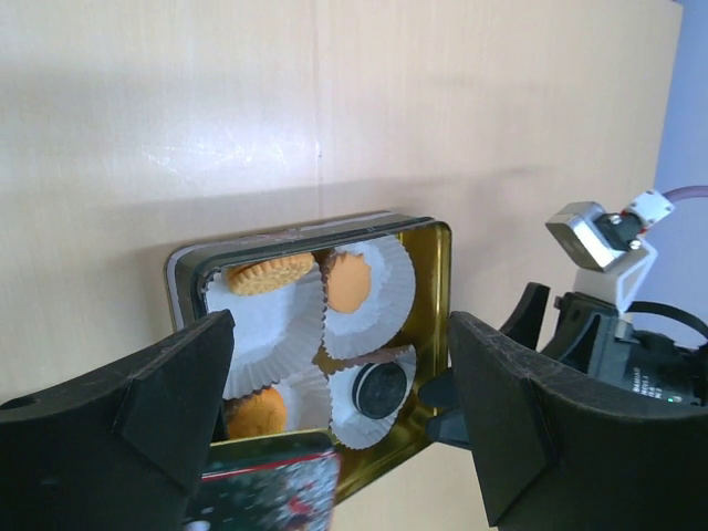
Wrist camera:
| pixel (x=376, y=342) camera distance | 30.7 centimetres |
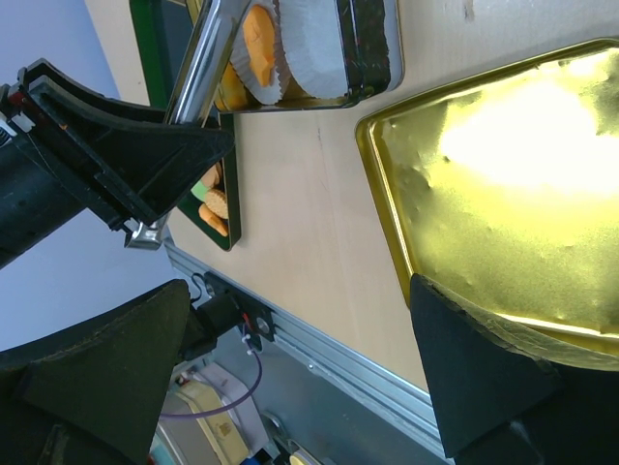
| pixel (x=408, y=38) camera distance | 24.4 centimetres |
